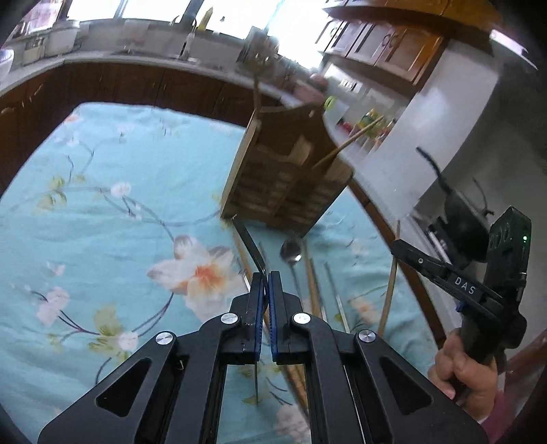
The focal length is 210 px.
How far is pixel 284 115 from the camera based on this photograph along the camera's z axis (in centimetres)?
25.0

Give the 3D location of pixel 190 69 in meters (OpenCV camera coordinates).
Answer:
(-0.388, -0.824, 0.852)

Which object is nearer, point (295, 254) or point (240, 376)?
point (240, 376)

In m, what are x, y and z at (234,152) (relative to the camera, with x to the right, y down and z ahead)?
(-0.061, -0.153, 0.428)

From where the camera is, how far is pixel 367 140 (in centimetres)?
94.2

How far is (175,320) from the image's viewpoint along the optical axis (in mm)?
169

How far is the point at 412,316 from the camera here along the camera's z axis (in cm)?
31.5

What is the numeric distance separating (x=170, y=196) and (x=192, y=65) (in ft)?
3.554

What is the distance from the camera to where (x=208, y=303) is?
0.647ft

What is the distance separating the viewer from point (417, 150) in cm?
55.1

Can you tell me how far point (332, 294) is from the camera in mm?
277

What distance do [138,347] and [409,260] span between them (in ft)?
0.850

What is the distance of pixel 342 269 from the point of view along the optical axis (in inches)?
12.65

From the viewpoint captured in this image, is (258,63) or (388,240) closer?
(388,240)

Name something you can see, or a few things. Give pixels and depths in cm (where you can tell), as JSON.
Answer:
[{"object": "spoon", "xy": [291, 253], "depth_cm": 28.3}, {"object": "metal fork", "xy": [250, 243]}, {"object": "chopstick", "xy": [390, 287], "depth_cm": 17.3}, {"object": "slatted wooden utensil holder", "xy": [287, 184], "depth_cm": 25.9}, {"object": "teal floral tablecloth", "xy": [113, 219], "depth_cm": 20.4}]

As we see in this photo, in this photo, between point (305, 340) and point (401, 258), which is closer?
point (305, 340)

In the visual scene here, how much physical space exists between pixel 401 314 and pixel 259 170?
357 millimetres

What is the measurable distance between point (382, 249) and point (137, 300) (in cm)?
48.2
